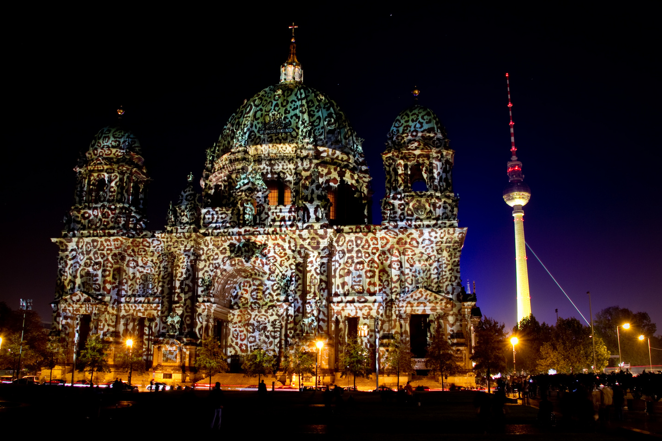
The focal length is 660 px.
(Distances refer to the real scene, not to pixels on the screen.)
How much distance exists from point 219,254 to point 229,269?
152 centimetres

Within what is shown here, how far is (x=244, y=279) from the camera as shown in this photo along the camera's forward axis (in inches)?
2288

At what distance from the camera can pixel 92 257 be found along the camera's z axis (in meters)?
57.1

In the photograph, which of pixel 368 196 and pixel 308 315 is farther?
pixel 368 196

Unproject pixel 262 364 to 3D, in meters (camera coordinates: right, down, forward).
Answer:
(-5.29, 11.07, 51.16)

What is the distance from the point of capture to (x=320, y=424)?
2239 cm

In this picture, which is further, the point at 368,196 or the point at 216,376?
the point at 368,196

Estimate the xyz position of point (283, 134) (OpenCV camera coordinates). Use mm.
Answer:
(-4301, -7771, 60037)

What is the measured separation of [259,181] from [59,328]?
20.9m

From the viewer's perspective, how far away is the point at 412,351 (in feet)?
176

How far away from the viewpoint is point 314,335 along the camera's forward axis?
49724mm

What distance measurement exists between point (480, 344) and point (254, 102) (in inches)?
1200

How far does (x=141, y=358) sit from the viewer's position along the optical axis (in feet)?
184

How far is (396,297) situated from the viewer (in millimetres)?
51557

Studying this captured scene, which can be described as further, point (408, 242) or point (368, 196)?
point (368, 196)

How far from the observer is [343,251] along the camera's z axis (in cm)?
5419

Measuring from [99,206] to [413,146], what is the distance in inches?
1092

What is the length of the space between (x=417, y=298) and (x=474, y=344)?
6810mm

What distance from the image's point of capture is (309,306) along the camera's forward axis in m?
51.5

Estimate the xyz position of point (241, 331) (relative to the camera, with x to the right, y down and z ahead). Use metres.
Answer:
(-7.69, 9.51, 57.03)

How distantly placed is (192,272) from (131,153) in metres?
13.5
